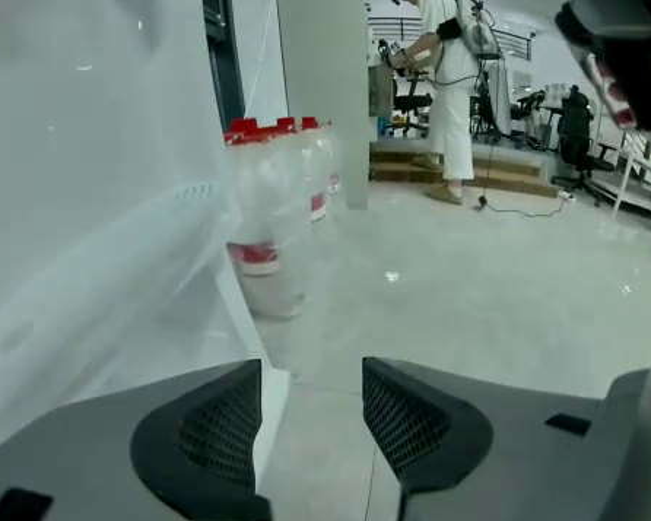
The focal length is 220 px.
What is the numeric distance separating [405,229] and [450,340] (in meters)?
0.634

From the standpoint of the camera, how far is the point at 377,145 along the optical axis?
2033 mm

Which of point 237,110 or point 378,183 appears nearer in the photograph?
point 237,110

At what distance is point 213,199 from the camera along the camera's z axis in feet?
0.615

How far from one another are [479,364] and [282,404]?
0.453 m

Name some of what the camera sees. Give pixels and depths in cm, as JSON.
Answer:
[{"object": "dispenser", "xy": [278, 219], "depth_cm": 47.2}]

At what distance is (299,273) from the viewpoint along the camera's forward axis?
57.5 cm

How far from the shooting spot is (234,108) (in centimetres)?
104.6

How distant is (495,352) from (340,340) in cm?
39.9

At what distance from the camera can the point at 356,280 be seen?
0.736 meters

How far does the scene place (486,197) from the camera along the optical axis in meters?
1.433

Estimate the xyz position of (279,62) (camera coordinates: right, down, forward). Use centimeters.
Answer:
(-22.3, -102.5, 88.3)

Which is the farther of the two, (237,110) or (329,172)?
(237,110)

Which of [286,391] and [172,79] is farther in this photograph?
[286,391]

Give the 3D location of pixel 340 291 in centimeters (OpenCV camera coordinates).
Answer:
(4.9, 9.8, 69.7)

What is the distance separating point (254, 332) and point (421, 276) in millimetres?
591

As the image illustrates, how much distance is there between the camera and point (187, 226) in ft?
0.524

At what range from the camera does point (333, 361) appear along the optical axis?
1.611ft
